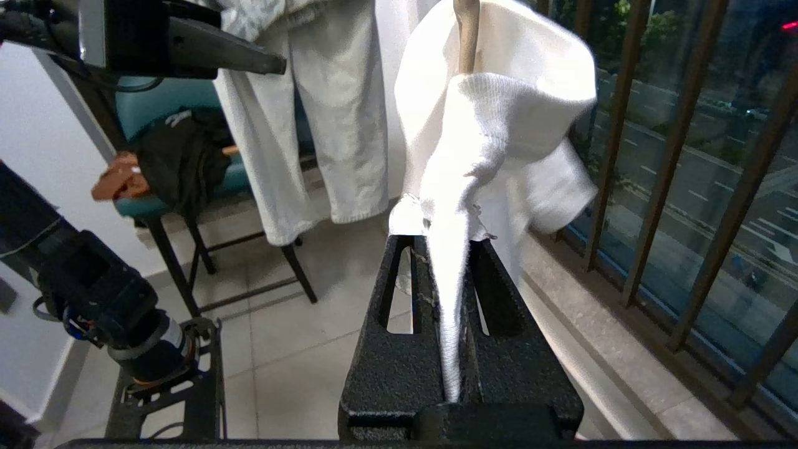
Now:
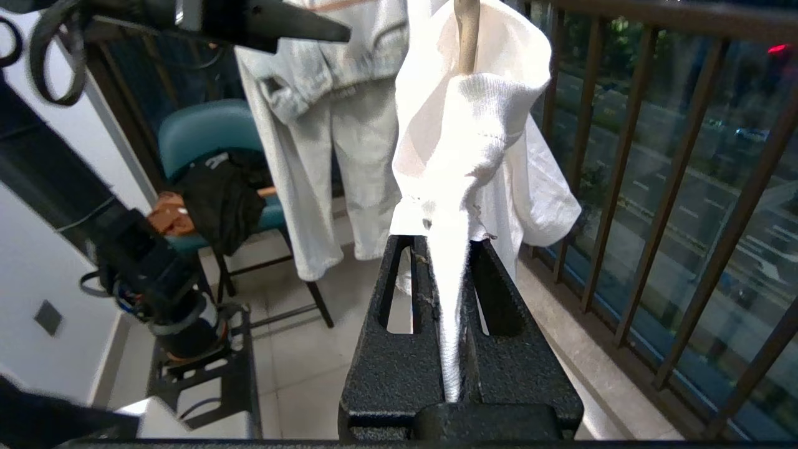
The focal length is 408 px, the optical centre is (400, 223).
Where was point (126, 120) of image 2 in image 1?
[80, 78]
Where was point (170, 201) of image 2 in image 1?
[123, 161]
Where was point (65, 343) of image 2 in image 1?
[20, 327]
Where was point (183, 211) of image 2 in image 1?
[136, 169]
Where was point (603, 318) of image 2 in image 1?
[609, 277]
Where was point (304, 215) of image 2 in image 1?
[269, 169]
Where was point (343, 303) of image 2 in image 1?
[328, 277]
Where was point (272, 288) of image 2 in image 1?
[254, 264]
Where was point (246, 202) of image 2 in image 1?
[207, 160]
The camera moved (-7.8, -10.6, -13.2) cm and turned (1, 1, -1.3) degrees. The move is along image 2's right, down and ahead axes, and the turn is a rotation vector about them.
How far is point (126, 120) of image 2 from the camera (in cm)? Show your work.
Match in image 1: (80, 78)
Lens distortion: small
Without the rotation = (80, 78) rotated by (-1, -1, 1.3) degrees = (74, 77)
Shift in x = 74 - 126 = -52 px
Pixels from centre = 74 - 400 = -326 px
Depth = (focal length × move right - pixels from centre × move ahead) / shift = (408 × (-7.8) - (-326) × (-13.2)) / (-52) = (-3182.4 - 4303.2) / (-52) = -7485.6 / (-52) = 144.0 cm
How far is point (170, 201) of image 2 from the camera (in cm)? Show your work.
Match in image 1: (123, 161)
Lens distortion: small
Without the rotation = (123, 161) rotated by (-1, -1, 1.3) degrees = (115, 161)
Shift in x = 115 - 170 = -55 px
Pixels from centre = 115 - 400 = -285 px
Depth = (focal length × move right - pixels from centre × move ahead) / shift = (408 × (-7.8) - (-285) × (-13.2)) / (-55) = (-3182.4 - 3762) / (-55) = -6944.4 / (-55) = 126.3 cm
